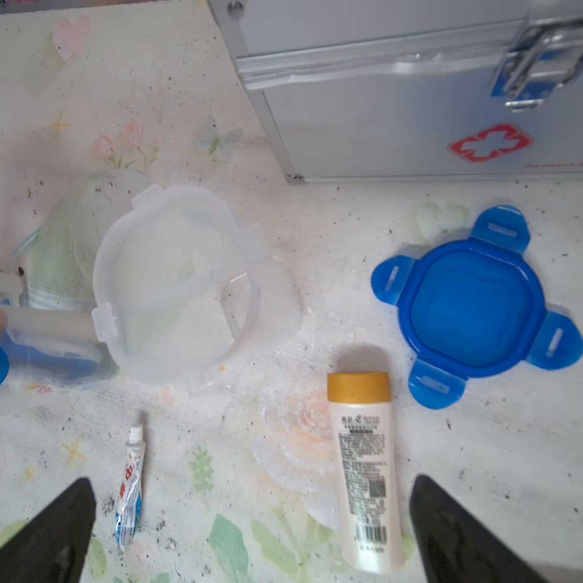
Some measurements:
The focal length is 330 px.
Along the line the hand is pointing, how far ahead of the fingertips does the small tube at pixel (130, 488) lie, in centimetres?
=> About 12.5 cm
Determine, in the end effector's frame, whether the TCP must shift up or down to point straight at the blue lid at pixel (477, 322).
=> Down
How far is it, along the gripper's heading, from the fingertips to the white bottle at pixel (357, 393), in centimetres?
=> About 11.5 cm
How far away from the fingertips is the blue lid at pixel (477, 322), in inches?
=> About 7.9 in
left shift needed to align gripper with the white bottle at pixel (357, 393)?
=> No
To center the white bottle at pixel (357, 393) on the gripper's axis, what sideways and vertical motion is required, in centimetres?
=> Right: 7.3 cm, then down: 6.5 cm
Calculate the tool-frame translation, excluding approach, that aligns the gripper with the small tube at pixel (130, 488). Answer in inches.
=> Left: 4.1 in, then down: 6.8 in
